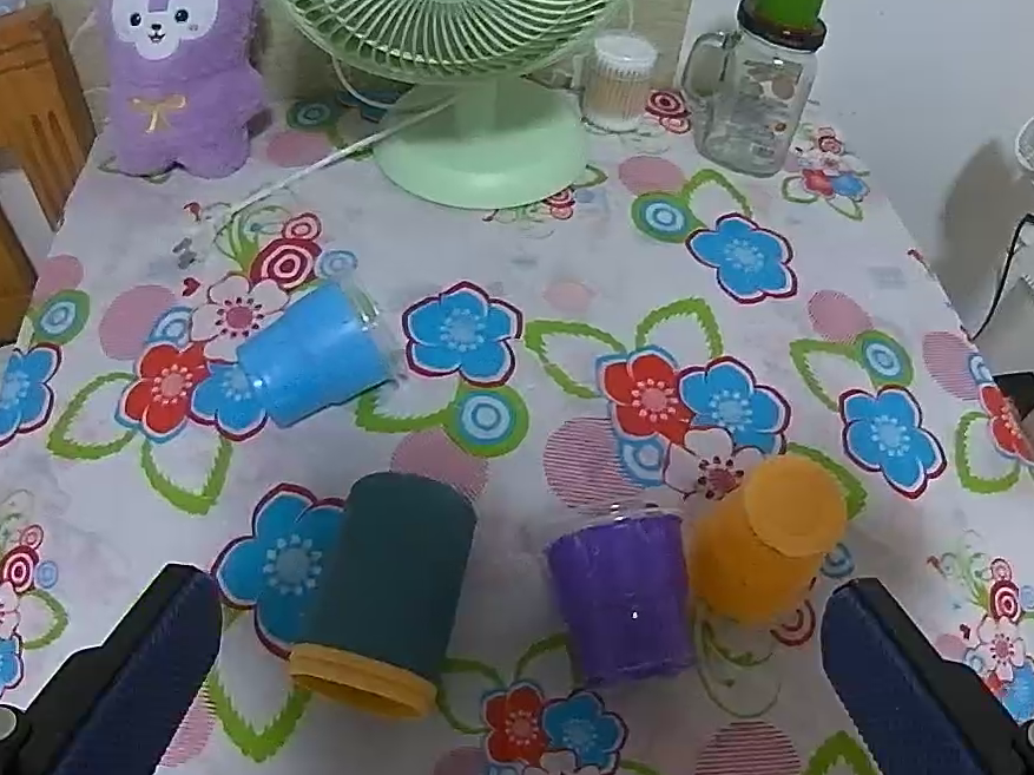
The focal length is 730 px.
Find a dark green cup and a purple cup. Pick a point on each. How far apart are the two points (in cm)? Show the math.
Dark green cup: pixel (393, 592), depth: about 30.3 cm
Purple cup: pixel (623, 598), depth: about 30.1 cm
Offset across the image: about 10.0 cm
Depth offset = 30.3 - 30.1 = 0.2 cm
Total distance = sqrt(offset across the image^2 + depth offset^2) = sqrt(10.0^2 + 0.2^2) = 10.0 cm
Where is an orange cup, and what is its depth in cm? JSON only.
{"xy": [764, 539], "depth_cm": 29.8}
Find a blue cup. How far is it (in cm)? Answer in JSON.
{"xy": [316, 356], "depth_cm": 37.5}
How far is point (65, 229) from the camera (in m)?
0.50
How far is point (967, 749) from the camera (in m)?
0.06
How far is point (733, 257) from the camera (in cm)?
51.8
